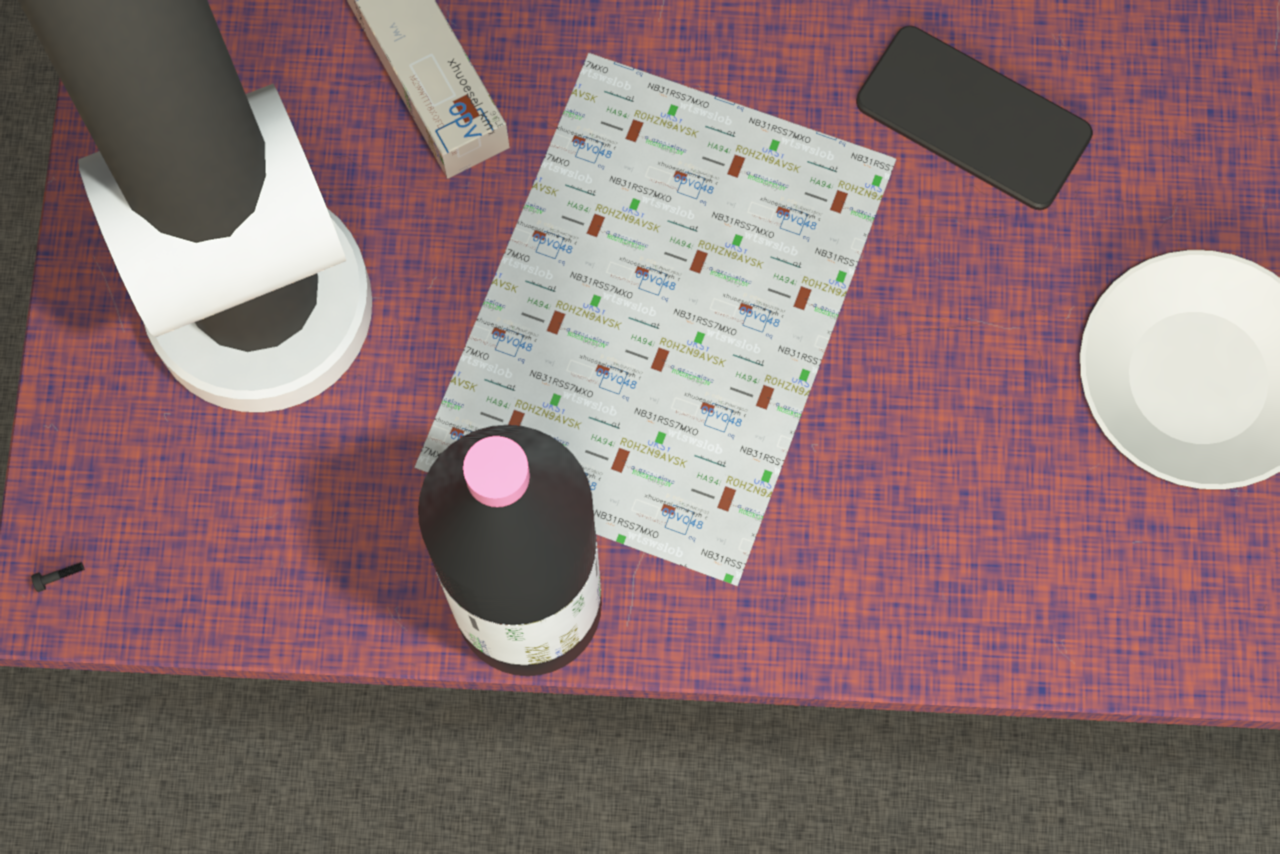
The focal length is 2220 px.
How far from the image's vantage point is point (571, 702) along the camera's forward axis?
2.07 metres

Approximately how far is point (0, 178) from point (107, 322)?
0.91 meters

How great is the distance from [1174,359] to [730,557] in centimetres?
30.3

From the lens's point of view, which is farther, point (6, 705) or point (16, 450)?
point (6, 705)

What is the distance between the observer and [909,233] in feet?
4.60

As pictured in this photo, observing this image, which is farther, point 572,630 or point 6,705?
point 6,705

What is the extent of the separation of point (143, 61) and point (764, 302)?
480 millimetres

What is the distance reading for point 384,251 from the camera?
1.40 m

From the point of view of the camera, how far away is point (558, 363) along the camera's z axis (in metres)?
1.38

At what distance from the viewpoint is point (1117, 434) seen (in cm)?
134.4

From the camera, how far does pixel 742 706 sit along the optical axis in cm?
207.3

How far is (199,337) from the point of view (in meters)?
1.35

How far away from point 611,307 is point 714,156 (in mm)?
121

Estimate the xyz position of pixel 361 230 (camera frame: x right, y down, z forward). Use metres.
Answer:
(-0.176, -0.124, 1.404)

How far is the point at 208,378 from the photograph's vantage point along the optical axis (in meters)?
1.34

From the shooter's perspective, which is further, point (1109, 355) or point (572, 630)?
point (1109, 355)

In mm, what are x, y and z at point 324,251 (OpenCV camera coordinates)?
(-173, -96, 1217)
